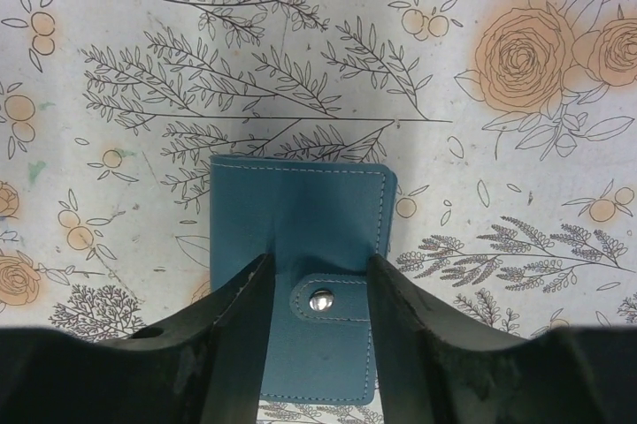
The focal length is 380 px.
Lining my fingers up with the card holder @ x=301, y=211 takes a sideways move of 0.7 centimeters left.
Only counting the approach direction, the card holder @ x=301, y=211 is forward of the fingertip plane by 1.2 centimeters.
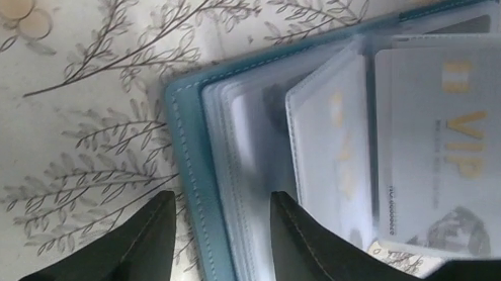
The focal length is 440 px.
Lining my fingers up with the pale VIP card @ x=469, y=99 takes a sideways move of 7.9 centimeters right.
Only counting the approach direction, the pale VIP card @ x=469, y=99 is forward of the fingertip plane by 1.9 centimeters.
